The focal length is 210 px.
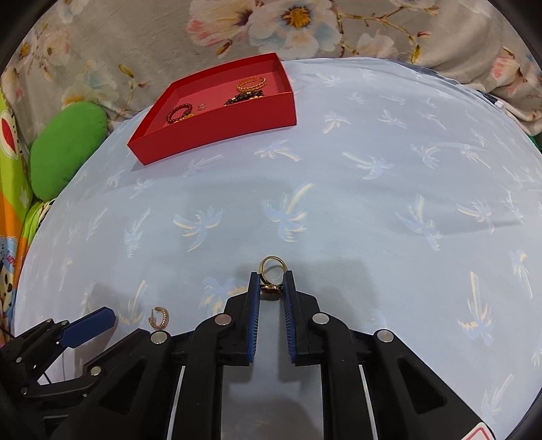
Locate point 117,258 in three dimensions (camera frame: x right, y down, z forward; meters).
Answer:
(-0.160, 0.032, 0.171)

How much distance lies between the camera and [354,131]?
0.216 meters

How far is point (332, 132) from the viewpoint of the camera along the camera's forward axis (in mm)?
222

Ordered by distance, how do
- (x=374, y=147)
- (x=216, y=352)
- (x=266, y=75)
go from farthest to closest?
(x=266, y=75) > (x=374, y=147) > (x=216, y=352)

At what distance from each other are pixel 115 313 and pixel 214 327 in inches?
5.47

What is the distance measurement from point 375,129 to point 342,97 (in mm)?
109

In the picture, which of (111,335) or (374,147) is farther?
(374,147)

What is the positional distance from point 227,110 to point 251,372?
255 millimetres

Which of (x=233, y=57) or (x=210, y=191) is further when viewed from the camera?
(x=233, y=57)

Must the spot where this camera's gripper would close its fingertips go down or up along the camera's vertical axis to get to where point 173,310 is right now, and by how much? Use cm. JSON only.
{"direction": "down", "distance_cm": 2.4}

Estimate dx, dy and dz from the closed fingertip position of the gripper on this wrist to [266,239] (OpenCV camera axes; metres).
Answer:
(-0.005, -0.028, 0.023)

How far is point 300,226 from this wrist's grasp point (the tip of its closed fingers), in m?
0.048

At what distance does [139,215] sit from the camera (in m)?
0.198

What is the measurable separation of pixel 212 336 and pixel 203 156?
0.222 meters

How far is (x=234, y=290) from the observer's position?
134 mm

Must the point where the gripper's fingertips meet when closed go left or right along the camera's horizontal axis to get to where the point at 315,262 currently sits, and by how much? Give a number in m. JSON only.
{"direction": "right", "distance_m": 0.027}

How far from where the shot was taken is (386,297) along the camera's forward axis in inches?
4.35

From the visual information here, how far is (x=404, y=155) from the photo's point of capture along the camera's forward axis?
181mm

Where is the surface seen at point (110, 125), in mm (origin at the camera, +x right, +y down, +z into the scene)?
(-561, -355, 502)

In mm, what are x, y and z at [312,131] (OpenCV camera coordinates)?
(48, -115, 229)

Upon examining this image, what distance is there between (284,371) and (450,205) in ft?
0.610

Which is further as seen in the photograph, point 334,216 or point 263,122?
point 263,122

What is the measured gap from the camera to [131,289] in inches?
5.85

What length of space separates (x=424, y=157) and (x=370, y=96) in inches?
6.76

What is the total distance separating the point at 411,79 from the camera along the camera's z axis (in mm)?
290

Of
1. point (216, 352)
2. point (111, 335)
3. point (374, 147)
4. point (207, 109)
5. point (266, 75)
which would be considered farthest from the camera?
point (266, 75)

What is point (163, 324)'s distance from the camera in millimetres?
126
